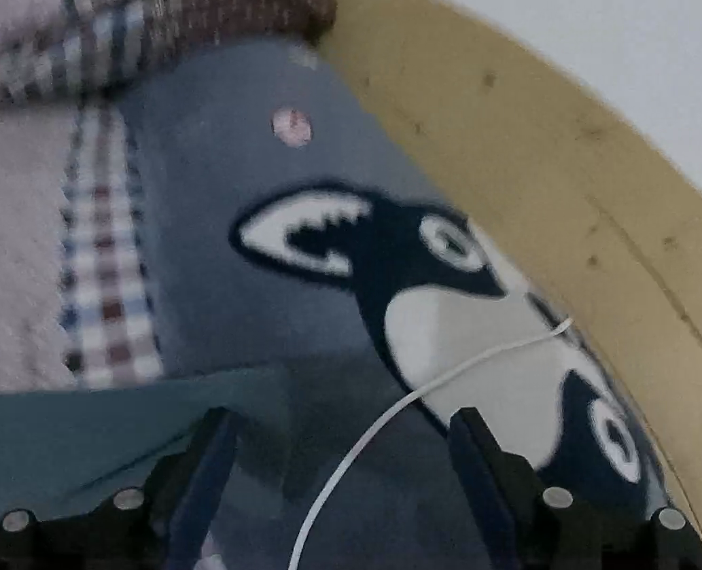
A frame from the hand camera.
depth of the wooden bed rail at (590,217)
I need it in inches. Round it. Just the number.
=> 15
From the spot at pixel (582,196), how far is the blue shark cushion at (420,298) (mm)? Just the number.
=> 244
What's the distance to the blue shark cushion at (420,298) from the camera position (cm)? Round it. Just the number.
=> 31
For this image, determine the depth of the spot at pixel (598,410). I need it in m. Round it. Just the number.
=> 0.27
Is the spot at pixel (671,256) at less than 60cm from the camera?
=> Yes
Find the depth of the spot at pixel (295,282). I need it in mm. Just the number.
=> 309
